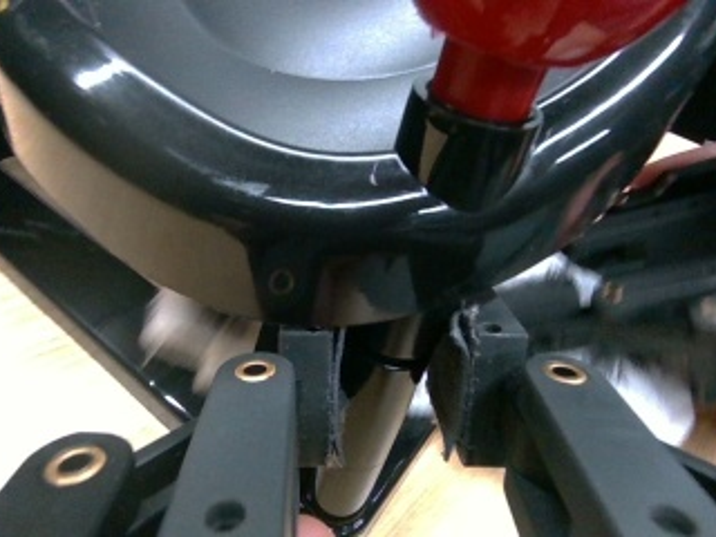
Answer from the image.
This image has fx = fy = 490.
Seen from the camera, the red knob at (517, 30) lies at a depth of 48 mm.
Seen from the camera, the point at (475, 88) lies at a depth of 56 mm.
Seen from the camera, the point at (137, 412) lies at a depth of 146 mm.
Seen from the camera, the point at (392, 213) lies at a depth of 65 mm.
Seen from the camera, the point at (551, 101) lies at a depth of 67 mm.
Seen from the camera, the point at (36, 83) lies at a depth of 64 mm.
